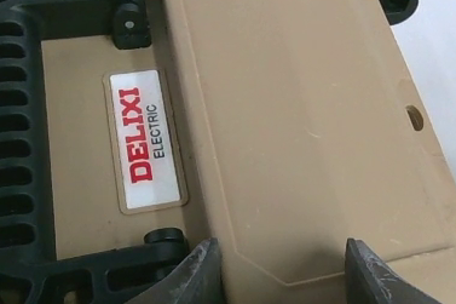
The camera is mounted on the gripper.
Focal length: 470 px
> How far off is the black handle at (10, 135) from the hand's fingertips? Answer in centimeters. Return JSON.
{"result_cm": 9.8}
